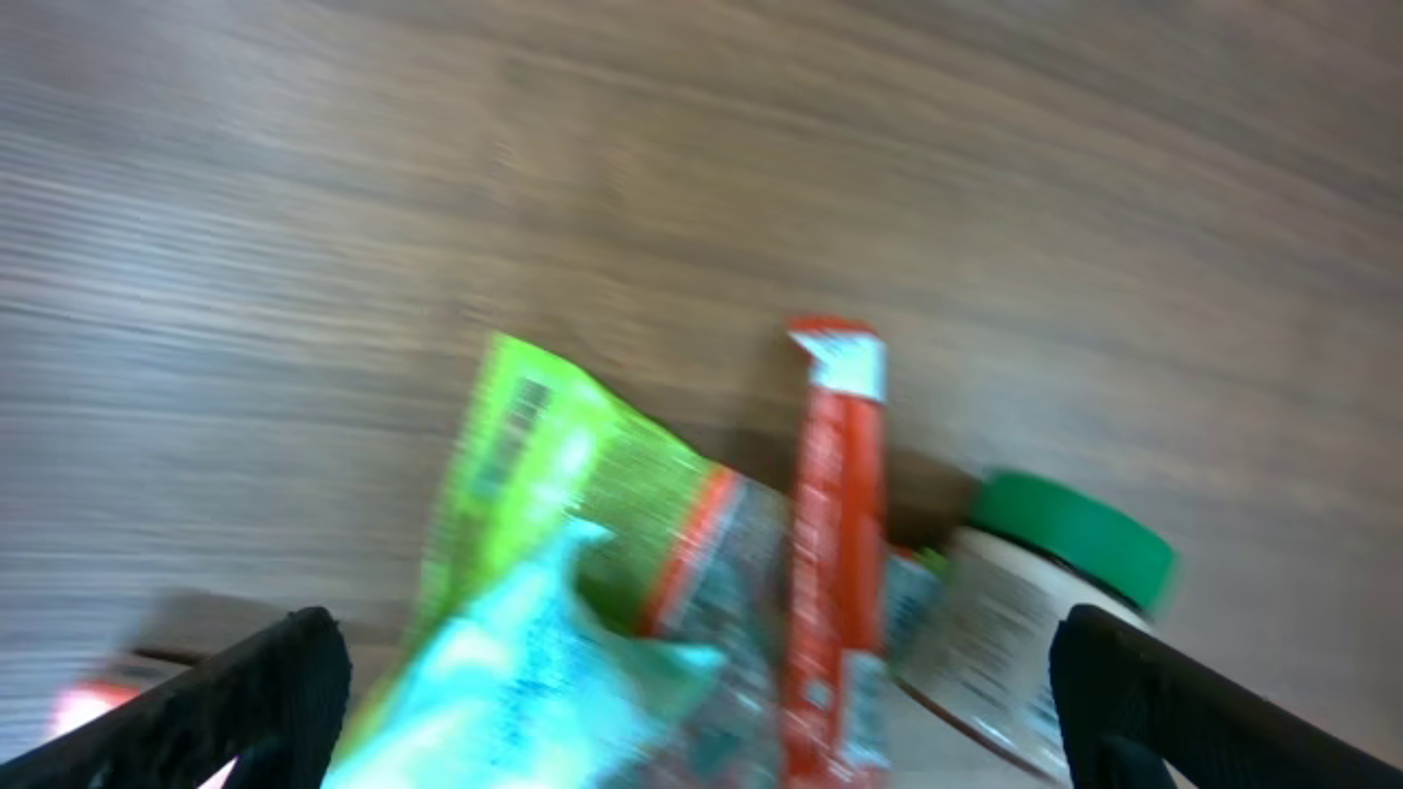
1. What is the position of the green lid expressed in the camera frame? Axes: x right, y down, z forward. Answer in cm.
(10.8, 3.8, 23.3)
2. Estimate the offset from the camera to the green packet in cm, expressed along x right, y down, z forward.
(-4.2, 1.8, 21.5)
